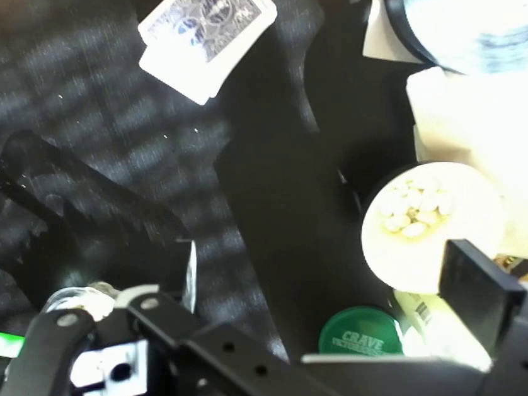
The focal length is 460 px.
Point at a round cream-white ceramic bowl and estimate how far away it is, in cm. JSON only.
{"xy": [423, 252], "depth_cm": 41.1}
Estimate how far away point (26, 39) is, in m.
0.392
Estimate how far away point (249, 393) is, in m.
0.079
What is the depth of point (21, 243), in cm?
45.3
